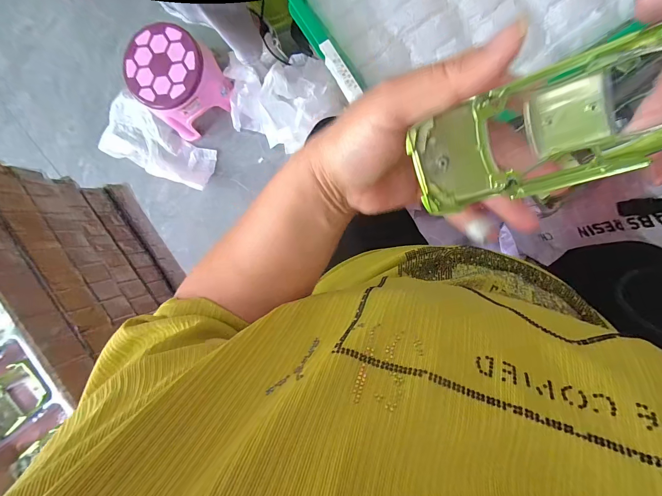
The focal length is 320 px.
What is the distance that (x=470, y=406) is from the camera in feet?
0.50

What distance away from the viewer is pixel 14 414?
38.2cm

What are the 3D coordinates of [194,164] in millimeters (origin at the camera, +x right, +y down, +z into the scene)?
(-443, -272, 1022)

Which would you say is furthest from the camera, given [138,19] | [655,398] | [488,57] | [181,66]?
[138,19]

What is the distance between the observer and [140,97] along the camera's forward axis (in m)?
0.85

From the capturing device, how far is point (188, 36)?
0.82 m

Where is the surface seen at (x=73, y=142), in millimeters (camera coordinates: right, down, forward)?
(-834, -343, 1023)

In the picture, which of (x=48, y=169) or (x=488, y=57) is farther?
(x=48, y=169)

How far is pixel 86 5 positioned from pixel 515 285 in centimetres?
142.9

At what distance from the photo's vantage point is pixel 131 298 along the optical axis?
479mm

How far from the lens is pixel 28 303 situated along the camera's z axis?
341 mm

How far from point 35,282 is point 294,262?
13.27 inches

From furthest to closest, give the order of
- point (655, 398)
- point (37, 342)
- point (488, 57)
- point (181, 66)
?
1. point (181, 66)
2. point (37, 342)
3. point (655, 398)
4. point (488, 57)

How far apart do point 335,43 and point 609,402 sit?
502mm

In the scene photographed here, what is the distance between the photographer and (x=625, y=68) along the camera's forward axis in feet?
0.48

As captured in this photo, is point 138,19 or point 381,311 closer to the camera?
point 381,311

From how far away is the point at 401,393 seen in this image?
0.15 meters

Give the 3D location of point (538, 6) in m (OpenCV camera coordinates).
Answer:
(0.286, -0.333, 0.435)

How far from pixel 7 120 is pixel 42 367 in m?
1.20

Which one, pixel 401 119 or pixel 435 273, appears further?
pixel 435 273

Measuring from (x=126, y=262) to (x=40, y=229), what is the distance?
0.12m

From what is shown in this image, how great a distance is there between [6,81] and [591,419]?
163.6 cm

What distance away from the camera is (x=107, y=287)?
45.1cm
